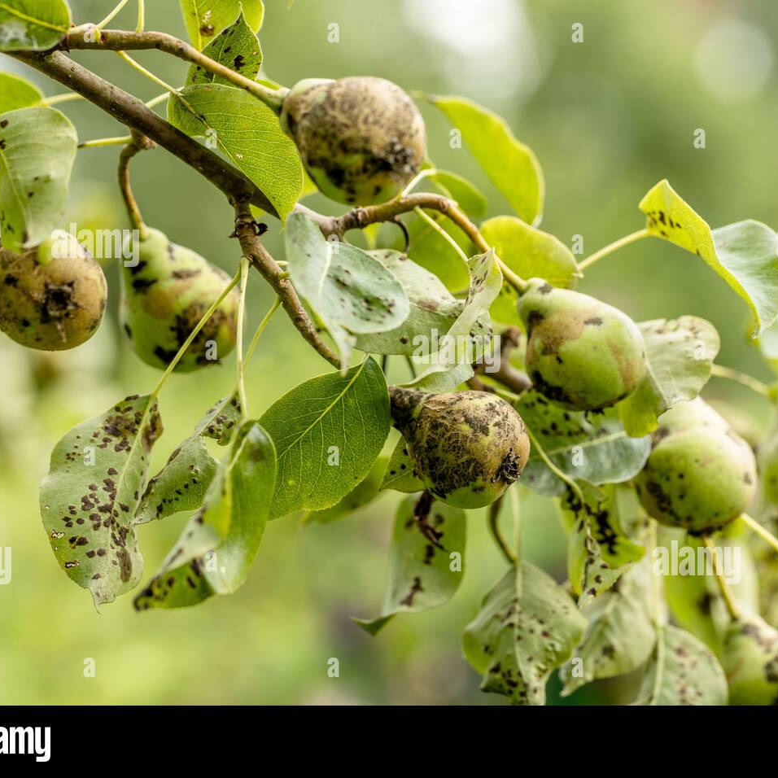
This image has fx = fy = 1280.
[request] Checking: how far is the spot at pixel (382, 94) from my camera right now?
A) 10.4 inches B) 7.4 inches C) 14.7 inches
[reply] C
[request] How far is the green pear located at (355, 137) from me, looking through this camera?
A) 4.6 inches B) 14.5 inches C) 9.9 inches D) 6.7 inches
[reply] B
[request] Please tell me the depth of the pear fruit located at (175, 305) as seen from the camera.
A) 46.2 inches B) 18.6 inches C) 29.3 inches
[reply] B
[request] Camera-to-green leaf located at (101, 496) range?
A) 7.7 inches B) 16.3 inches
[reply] B
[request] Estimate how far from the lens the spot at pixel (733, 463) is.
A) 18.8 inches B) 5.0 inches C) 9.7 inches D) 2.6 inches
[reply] A
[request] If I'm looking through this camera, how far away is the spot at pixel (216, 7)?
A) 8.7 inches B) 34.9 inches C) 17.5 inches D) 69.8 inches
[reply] C
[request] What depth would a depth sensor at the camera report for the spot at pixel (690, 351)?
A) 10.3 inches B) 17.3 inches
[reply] B
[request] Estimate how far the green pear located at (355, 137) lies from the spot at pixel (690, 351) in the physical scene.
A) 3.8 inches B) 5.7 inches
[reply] B
